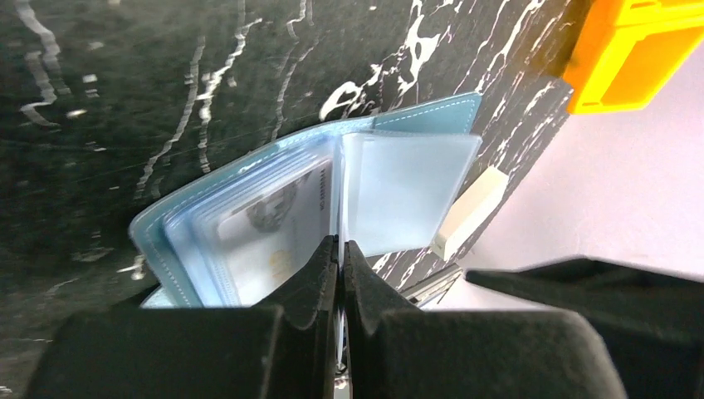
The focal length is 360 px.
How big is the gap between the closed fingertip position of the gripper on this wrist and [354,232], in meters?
0.05

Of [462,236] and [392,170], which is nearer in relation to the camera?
[392,170]

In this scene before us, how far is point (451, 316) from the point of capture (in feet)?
0.11

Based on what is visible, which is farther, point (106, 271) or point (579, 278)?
point (579, 278)

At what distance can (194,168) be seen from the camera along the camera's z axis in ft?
0.39

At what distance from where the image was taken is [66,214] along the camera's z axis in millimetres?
97

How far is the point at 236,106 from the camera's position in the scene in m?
0.12

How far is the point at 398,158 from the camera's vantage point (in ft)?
0.56

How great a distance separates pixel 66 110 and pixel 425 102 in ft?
0.53

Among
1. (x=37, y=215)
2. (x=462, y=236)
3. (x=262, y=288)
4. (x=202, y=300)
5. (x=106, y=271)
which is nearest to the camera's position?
(x=37, y=215)

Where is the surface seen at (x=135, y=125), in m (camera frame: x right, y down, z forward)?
(-0.057, -0.021, 0.096)

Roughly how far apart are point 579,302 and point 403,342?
13.4 cm

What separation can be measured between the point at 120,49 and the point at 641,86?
1.459 feet

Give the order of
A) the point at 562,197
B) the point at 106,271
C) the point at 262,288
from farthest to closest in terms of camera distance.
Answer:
the point at 562,197
the point at 262,288
the point at 106,271

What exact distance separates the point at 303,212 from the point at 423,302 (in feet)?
1.70

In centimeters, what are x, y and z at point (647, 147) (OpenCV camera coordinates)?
(44.4, -8.1, 52.0)

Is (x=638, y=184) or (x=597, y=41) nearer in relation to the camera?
(x=597, y=41)

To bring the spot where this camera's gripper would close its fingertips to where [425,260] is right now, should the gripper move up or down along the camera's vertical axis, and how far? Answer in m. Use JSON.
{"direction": "down", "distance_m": 0.054}

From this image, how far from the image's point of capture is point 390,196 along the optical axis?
0.618 ft

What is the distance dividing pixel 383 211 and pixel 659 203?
54.2 cm

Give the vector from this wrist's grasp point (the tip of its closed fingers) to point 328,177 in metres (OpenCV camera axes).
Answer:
(-0.006, -0.029, 0.016)

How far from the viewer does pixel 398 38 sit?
0.497 ft

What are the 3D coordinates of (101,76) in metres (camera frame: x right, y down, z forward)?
(-0.057, -0.030, 0.084)

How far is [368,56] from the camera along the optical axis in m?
0.14

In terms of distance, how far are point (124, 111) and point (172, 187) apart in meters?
0.03

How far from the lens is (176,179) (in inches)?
4.56

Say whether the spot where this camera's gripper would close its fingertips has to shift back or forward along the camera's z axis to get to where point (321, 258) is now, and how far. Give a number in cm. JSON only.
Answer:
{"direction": "back", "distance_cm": 3.5}
